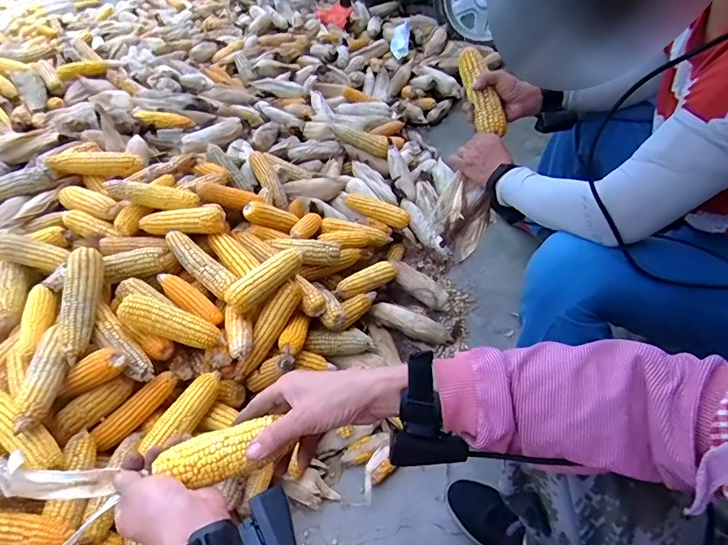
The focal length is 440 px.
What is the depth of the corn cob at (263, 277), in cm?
79.7
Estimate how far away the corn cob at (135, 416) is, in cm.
71.8
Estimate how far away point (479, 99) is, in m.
0.737
